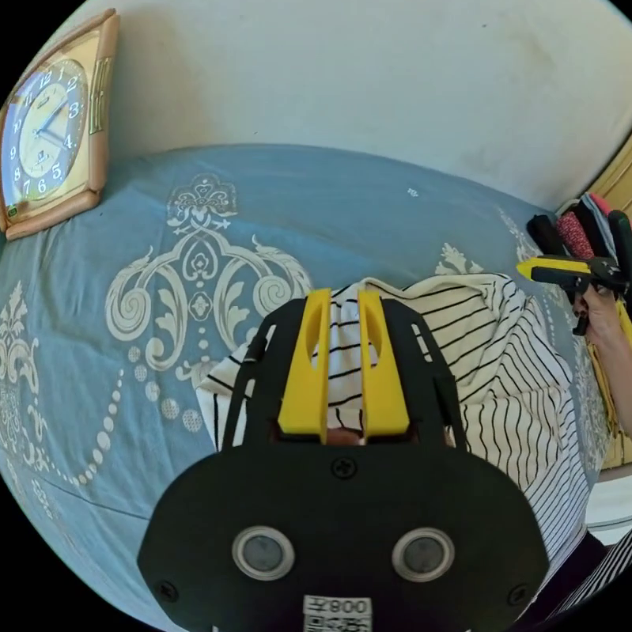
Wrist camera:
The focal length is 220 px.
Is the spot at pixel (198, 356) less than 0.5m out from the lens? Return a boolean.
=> true
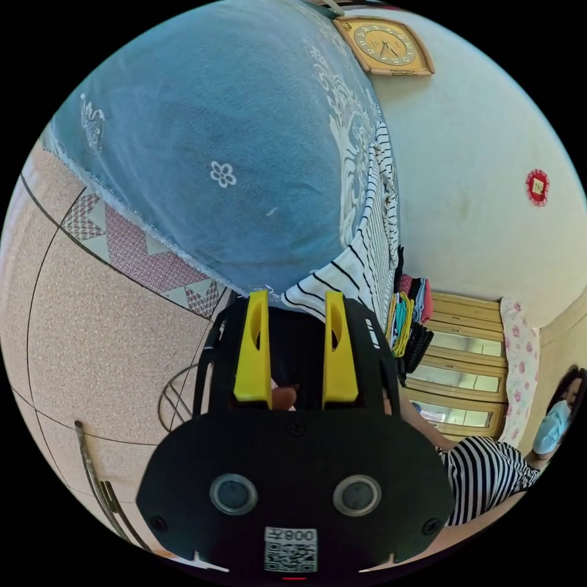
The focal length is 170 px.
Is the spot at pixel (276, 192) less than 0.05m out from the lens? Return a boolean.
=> false
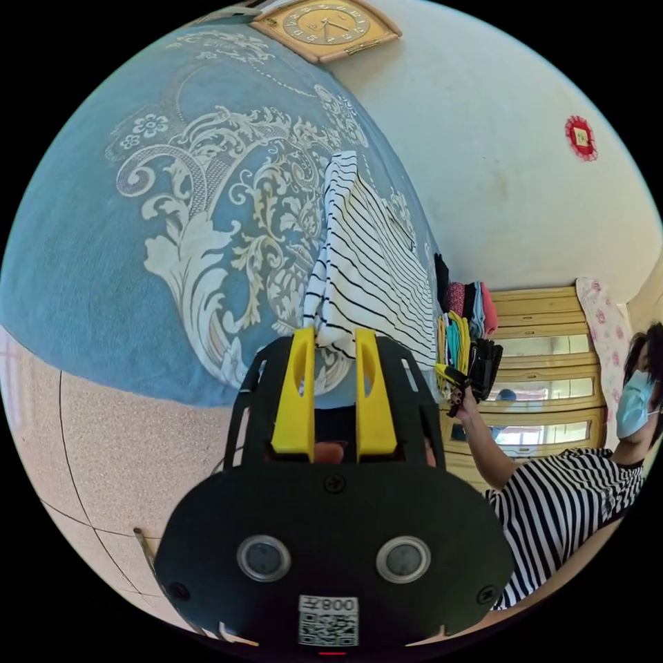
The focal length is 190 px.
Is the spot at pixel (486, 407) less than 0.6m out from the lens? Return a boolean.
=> false
